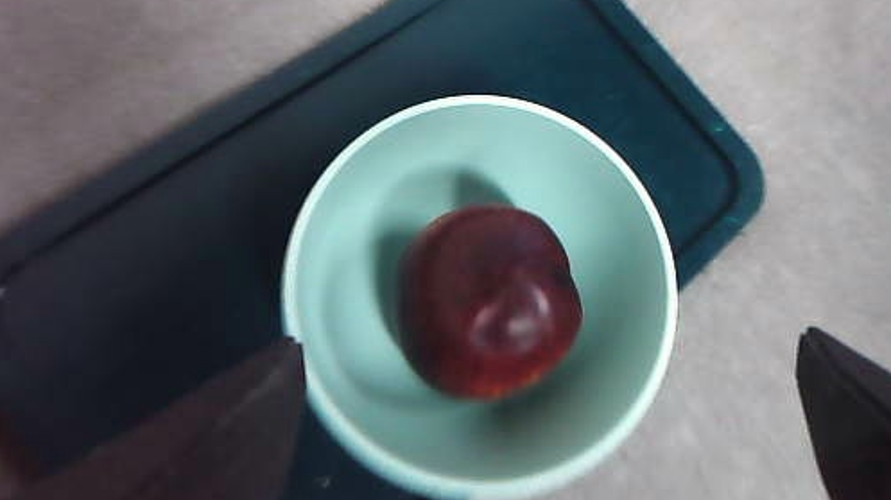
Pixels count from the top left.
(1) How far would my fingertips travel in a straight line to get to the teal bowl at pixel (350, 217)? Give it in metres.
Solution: 0.166 m
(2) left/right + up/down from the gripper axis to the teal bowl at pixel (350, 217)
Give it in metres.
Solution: left: 0.070 m, down: 0.043 m
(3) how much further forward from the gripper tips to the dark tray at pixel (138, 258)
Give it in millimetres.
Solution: 143 mm
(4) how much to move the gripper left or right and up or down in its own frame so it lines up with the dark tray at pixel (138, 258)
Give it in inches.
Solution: left: 5.6 in, down: 2.2 in
